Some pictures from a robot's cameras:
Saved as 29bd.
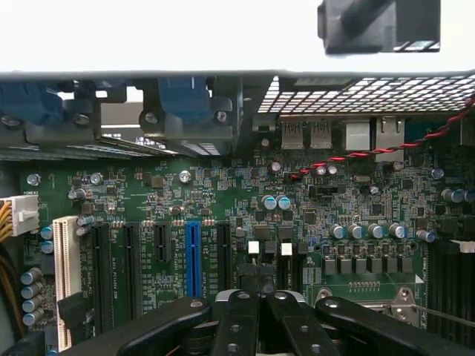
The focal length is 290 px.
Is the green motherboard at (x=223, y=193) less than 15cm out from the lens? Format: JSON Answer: {"answer": false}
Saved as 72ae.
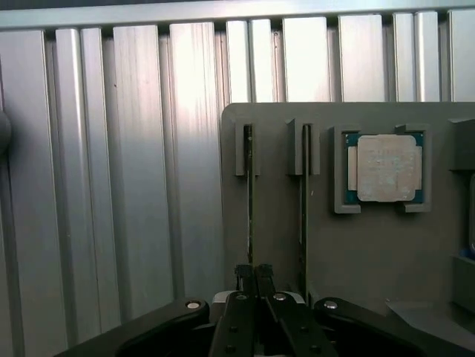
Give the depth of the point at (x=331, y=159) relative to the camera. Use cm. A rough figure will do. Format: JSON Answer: {"answer_cm": 19}
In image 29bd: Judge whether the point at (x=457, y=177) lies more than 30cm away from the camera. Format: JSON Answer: {"answer": false}
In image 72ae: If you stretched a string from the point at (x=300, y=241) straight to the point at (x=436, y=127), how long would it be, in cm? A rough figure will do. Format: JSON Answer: {"answer_cm": 12}
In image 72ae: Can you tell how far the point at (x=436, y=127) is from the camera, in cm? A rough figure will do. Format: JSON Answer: {"answer_cm": 20}
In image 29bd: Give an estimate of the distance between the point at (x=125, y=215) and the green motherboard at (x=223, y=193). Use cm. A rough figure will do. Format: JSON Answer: {"answer_cm": 7}
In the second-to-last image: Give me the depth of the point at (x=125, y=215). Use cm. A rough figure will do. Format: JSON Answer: {"answer_cm": 20}
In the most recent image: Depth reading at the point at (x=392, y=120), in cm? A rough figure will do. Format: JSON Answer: {"answer_cm": 20}
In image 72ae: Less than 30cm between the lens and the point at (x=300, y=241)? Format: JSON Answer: {"answer": true}
